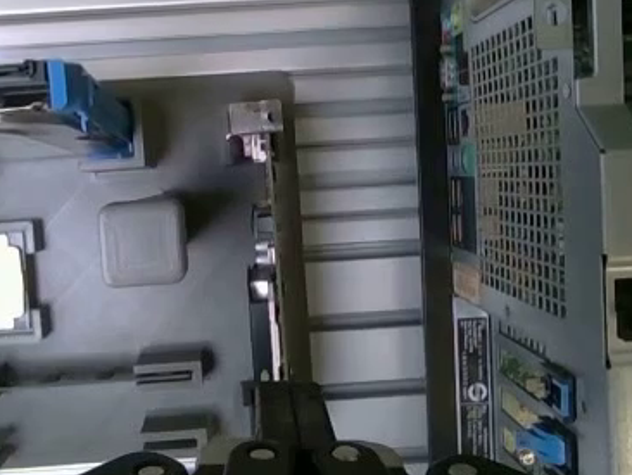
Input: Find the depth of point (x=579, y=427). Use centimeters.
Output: 24.8 centimeters.
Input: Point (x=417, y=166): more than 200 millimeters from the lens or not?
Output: Yes.
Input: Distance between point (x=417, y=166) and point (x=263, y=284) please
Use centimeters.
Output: 11.4 centimeters.
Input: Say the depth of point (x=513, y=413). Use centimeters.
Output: 35.4 centimeters.
